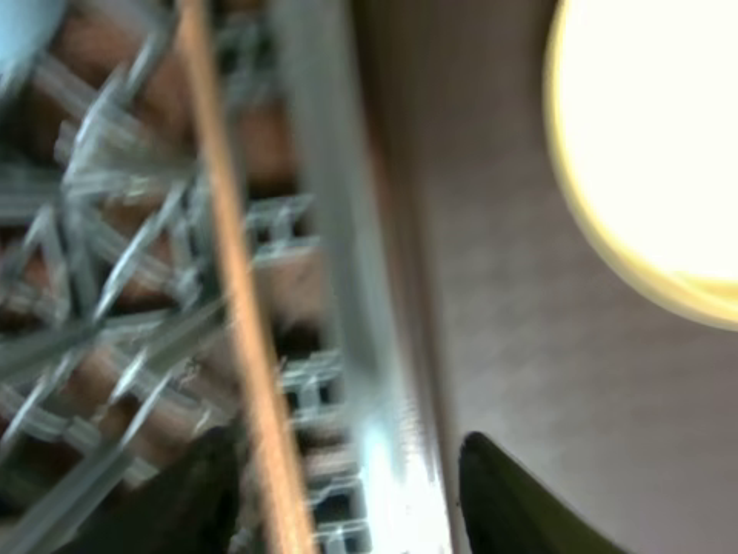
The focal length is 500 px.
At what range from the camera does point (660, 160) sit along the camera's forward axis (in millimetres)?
204

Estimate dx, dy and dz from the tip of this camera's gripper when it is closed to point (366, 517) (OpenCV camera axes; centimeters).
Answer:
(0.4, 6.6, 11.2)

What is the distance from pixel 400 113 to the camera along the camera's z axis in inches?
7.77

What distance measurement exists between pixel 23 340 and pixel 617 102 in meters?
0.231

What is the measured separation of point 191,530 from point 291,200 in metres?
0.137

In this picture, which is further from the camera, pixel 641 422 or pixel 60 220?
pixel 641 422

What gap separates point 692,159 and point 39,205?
24.9 centimetres

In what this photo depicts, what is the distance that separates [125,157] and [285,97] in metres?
0.064

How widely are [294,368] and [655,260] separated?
0.505ft

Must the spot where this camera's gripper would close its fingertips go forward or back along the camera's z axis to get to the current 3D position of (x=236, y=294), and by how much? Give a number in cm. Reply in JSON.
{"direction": "forward", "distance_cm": 9.4}

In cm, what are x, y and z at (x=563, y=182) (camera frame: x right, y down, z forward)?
(7.8, -3.8, 20.5)

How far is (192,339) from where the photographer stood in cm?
15.1

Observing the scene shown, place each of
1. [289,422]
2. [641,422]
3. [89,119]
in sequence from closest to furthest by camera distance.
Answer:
[89,119] < [289,422] < [641,422]

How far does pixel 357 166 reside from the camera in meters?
0.195

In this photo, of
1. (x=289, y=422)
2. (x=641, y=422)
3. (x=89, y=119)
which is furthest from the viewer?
(x=641, y=422)

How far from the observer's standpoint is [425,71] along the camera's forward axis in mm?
197

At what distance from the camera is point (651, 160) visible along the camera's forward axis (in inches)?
8.04

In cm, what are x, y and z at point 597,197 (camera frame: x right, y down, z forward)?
(9.2, -3.2, 20.5)

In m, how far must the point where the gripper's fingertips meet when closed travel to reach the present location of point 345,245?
0.109

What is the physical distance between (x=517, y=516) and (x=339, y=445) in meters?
0.152

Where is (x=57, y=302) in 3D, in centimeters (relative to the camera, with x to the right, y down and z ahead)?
(-12.2, 1.0, 19.0)

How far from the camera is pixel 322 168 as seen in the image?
0.623 ft

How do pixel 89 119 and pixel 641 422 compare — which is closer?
pixel 89 119

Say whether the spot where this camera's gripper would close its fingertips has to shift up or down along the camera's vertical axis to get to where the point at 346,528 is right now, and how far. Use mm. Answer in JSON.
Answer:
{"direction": "down", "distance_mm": 71}

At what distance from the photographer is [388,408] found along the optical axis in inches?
8.02

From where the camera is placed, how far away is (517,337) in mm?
213

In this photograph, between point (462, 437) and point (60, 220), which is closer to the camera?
point (60, 220)
